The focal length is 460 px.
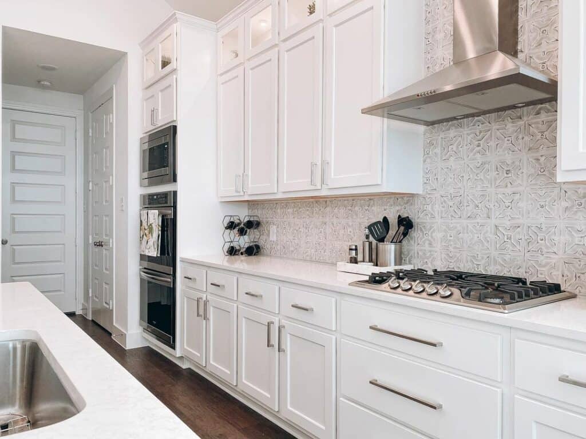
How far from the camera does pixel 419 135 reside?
2.41 m

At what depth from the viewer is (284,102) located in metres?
2.89

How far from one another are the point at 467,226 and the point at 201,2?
3172 millimetres

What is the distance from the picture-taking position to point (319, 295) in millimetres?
2162

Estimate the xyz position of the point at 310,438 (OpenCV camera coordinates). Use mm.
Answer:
(87, 1087, 2271)

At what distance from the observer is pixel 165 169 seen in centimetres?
361

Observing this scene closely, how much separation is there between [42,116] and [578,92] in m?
5.39

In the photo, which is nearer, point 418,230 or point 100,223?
point 418,230

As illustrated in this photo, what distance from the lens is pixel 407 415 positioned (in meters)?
1.73

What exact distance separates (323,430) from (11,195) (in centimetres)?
457

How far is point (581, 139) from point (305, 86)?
160cm

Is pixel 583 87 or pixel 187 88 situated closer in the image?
pixel 583 87

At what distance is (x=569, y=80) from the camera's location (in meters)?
1.50

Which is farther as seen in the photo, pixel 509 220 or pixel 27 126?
pixel 27 126

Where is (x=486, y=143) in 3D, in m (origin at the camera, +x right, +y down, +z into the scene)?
(0.90, -0.35, 2.12)

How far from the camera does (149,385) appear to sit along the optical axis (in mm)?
3152

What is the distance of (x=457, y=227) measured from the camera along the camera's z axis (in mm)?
2238

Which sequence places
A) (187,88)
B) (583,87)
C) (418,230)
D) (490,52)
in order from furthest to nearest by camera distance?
(187,88), (418,230), (490,52), (583,87)

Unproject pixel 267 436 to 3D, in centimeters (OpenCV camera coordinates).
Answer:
(-13, 115, 242)

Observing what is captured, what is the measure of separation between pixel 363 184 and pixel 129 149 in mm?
2528

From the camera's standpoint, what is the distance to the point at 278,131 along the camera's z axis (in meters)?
2.95

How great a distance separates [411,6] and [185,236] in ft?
7.37

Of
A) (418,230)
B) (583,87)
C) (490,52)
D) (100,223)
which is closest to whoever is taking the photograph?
(583,87)
